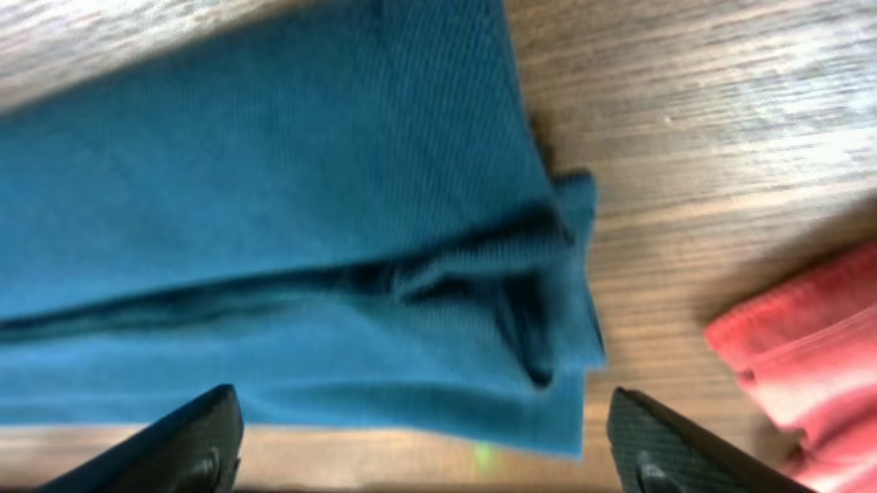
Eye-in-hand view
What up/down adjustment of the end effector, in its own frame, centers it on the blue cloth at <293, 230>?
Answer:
up: 28 mm
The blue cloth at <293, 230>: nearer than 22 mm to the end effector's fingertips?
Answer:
no
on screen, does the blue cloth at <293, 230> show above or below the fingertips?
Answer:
above
